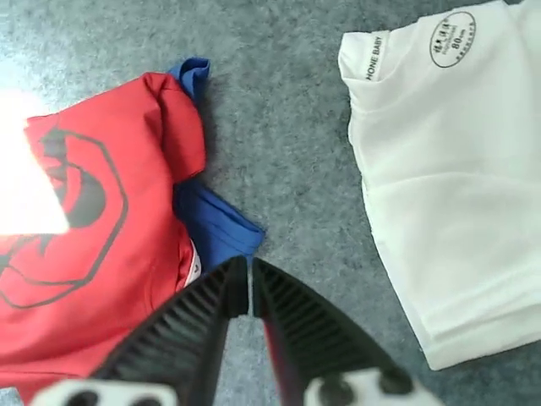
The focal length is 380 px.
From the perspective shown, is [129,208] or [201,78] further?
[201,78]

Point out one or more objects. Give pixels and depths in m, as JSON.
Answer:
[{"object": "blue shirt", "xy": [215, 228], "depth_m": 0.270}, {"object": "red shirt", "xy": [93, 220], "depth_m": 0.239}]

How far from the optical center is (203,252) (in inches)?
10.71

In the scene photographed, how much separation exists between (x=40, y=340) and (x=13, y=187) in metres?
0.101

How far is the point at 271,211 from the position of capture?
0.887 ft

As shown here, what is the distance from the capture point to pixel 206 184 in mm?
277

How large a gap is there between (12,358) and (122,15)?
0.250 metres

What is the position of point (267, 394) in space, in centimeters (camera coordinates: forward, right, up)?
(27.6, -0.1, -13.7)

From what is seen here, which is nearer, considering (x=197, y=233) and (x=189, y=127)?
(x=189, y=127)

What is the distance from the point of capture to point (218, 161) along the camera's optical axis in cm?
27.5

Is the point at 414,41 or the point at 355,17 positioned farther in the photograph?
the point at 355,17

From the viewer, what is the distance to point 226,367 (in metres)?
0.280

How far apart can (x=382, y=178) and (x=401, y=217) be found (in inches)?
1.09

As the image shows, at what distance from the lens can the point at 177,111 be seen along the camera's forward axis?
249mm

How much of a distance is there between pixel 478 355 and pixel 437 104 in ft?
0.541

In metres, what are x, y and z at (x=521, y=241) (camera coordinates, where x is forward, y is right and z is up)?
(0.246, 0.162, -0.024)

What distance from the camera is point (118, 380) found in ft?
0.251

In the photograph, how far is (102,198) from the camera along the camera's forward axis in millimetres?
240
